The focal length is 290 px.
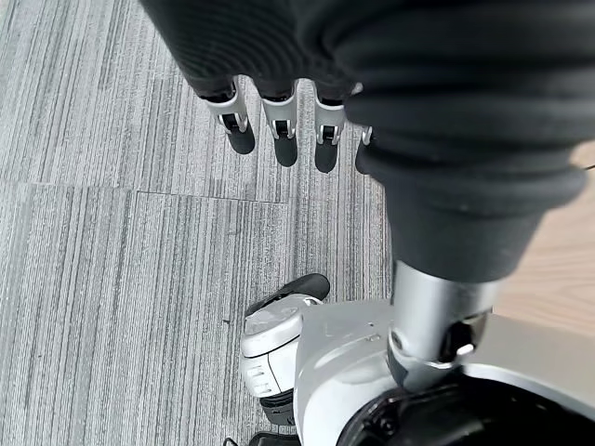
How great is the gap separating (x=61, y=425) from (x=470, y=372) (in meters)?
0.70

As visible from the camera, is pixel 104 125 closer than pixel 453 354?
No

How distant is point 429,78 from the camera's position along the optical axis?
52mm

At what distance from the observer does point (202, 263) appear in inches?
23.31

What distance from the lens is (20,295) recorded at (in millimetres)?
529

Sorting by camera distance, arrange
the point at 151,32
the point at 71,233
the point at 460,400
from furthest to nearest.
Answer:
the point at 151,32, the point at 71,233, the point at 460,400

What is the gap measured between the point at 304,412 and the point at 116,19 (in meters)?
0.87

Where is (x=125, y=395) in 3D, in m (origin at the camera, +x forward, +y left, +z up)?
(0.533, 0.327, -0.285)

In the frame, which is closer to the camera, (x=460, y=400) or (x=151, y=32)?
(x=460, y=400)

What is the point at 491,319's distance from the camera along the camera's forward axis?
9.4cm

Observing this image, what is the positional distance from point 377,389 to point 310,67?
0.389ft

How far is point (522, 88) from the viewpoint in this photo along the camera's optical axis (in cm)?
4.7

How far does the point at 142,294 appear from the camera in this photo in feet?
1.85

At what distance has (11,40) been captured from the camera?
598 mm

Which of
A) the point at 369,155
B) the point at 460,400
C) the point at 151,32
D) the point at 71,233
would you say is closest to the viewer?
the point at 369,155

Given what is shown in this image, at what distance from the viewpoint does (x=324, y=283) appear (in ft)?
2.01

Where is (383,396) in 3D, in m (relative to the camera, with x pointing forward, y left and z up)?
(0.112, -0.030, -0.060)

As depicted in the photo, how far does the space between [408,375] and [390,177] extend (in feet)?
0.24

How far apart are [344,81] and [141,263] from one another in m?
0.60

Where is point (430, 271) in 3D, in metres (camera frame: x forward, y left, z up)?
(0.074, -0.032, -0.008)

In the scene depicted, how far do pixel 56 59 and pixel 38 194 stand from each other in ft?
0.97

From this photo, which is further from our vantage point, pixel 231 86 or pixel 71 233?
pixel 71 233

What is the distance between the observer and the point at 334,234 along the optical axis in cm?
64.5
